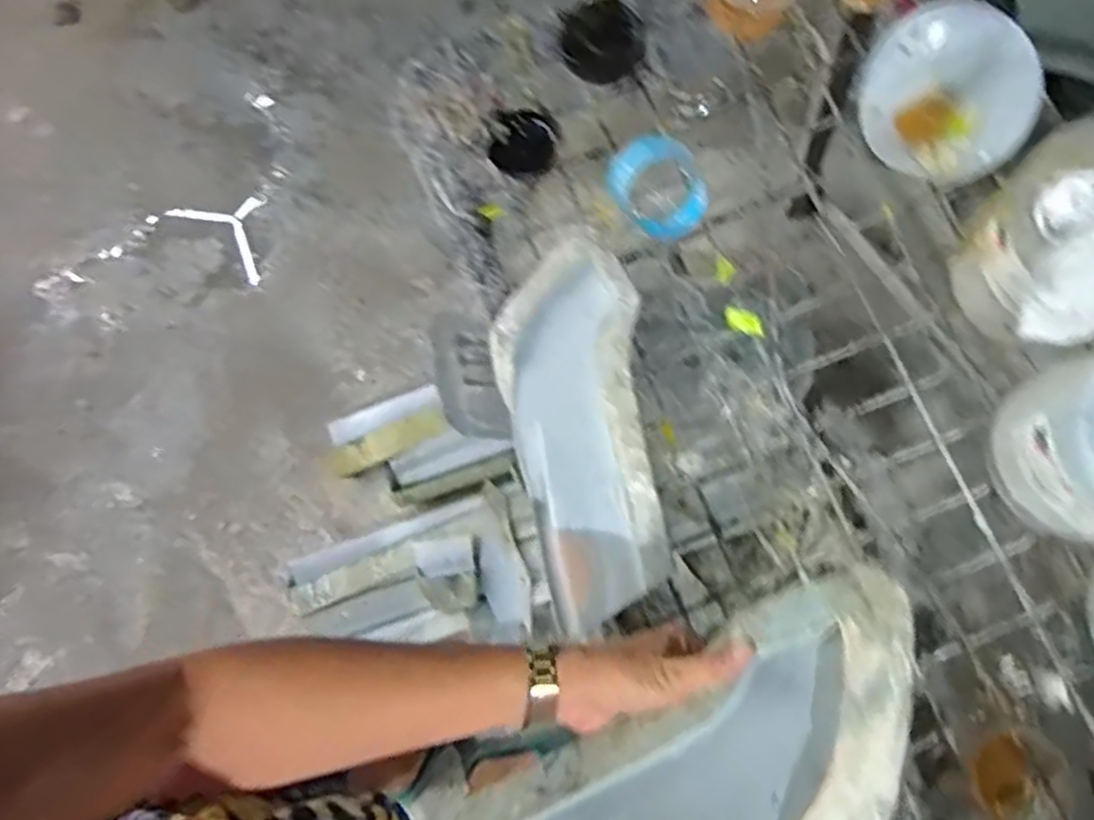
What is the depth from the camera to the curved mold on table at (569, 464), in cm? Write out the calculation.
Opposite edges: (554, 248), (602, 629)
True size across the line of sight ≈ 35.6 cm
Apparent size = √((602 - 554)² + (629 - 248)²) = 384 px
Focal length ≈ 730 px
Distance from the camera = focal length · true size / apparent size = 730 · 35.6 / 384 = 67.7 cm
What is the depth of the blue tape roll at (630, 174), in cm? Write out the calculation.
Opposite edges: (627, 144), (694, 230)
True size across the line of sight ≈ 10.0 cm
Apparent size = √((694 - 627)² + (230 - 144)²) = 109 px
Distance from the camera = focal length · true size / apparent size = 730 · 10.0 / 109 = 67.0 cm
